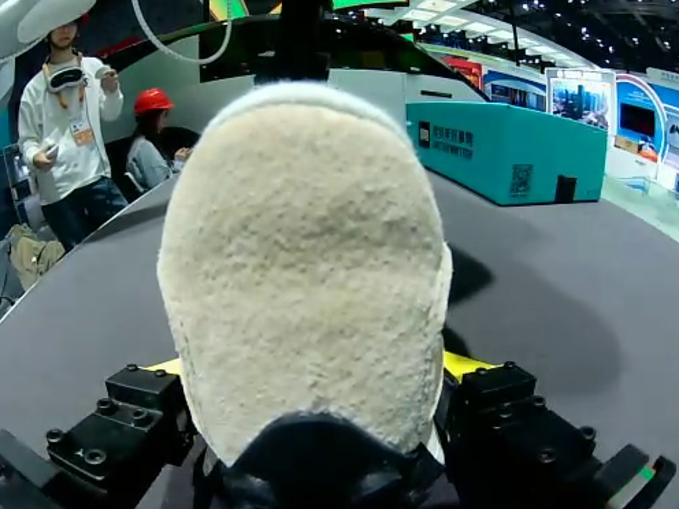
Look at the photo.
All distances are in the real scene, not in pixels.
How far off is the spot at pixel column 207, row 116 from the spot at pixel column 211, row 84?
300 mm or so.
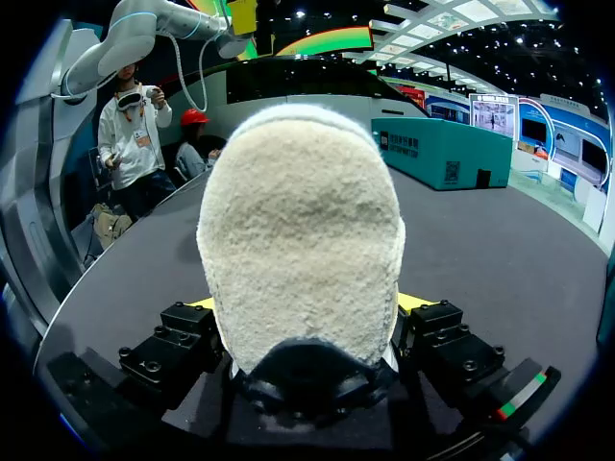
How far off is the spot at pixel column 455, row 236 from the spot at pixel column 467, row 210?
104 mm or so.
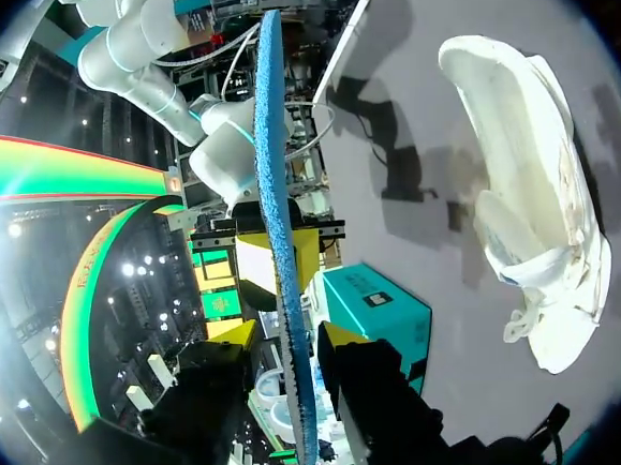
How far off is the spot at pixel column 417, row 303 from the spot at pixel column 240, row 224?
381 mm or so.
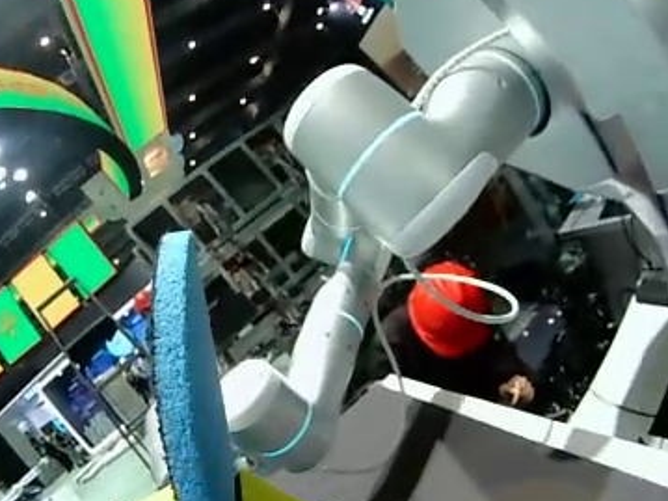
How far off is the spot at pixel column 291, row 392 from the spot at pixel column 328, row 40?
8381 mm or so.
